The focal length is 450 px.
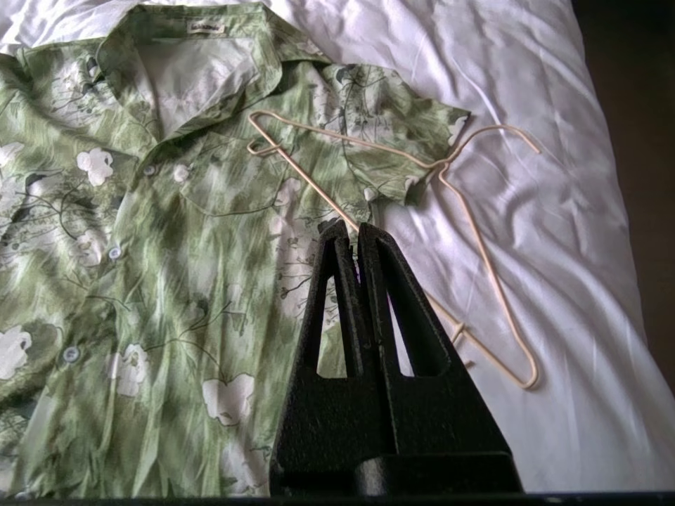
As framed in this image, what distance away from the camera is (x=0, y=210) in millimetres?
453

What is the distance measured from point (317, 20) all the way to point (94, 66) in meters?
0.305

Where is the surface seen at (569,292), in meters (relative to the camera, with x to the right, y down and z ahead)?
(0.204, 0.035, 0.405)

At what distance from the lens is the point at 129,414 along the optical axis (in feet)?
1.150

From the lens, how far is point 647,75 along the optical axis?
4.672ft

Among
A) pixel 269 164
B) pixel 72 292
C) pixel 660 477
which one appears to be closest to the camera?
pixel 660 477

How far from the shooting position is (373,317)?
0.097 metres

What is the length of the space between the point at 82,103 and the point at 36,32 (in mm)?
187

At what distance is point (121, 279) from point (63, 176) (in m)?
0.168

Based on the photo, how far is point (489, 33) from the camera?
1.949 ft

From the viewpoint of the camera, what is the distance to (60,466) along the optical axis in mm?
333

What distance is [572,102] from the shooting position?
1.756 feet

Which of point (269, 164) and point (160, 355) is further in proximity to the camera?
point (269, 164)

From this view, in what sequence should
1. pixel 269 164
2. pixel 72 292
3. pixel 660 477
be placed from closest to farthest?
pixel 660 477 → pixel 72 292 → pixel 269 164

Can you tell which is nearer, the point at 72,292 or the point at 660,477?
the point at 660,477

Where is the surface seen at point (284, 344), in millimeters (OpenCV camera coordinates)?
(-45, 76, 375)

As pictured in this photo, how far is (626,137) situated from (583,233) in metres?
1.163

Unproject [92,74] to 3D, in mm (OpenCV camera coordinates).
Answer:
(-319, -231, 575)

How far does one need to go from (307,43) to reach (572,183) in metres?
0.355

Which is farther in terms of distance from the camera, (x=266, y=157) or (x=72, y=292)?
(x=266, y=157)

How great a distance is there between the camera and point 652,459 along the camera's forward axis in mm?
335

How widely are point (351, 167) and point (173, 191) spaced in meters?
0.186

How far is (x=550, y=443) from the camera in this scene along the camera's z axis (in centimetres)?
33.6
